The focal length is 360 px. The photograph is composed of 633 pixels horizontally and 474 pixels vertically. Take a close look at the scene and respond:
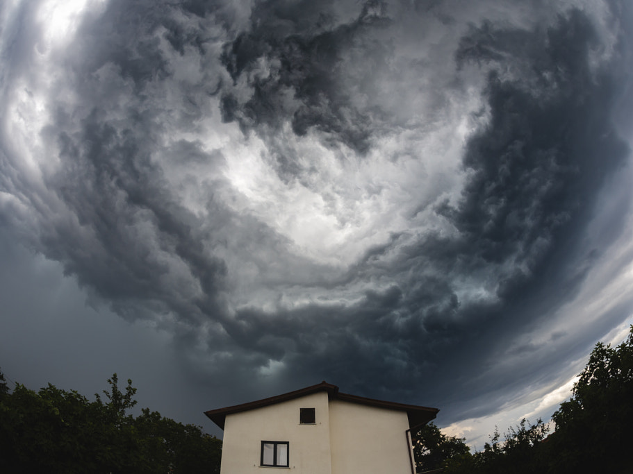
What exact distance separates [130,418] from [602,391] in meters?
46.7

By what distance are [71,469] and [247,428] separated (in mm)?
11052

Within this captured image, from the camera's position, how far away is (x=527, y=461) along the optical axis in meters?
17.8

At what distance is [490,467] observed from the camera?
59.4ft

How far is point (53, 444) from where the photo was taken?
47.9ft

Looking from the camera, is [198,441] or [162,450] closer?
[162,450]

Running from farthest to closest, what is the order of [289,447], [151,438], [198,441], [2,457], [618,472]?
[198,441]
[151,438]
[289,447]
[618,472]
[2,457]

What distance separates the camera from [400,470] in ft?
76.5

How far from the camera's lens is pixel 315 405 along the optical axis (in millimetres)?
24393

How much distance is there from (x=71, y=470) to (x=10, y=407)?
3616 mm

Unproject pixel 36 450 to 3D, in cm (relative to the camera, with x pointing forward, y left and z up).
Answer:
(1425, 1113, -848)

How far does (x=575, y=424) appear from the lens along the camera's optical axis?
55.7 feet

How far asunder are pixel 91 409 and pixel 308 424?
42.2ft

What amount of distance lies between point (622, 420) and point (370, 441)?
14.1 m

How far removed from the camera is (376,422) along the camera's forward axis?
81.1 ft

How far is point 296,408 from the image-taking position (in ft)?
80.0

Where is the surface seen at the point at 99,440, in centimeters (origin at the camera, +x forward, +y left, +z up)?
(1638, 991, -930)

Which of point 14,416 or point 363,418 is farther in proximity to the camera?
point 363,418

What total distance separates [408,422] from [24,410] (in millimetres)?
21913

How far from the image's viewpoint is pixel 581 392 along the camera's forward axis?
1813 centimetres

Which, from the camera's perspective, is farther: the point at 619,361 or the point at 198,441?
the point at 198,441

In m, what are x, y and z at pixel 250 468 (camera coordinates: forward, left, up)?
(22.57, 4.16, -14.57)

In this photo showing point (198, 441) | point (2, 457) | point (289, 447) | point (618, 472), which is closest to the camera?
point (2, 457)
